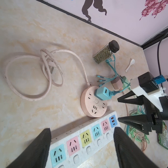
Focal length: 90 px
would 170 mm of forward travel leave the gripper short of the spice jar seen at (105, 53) Yes.
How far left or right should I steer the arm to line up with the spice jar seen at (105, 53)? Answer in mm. It comes to 97 mm to the right.
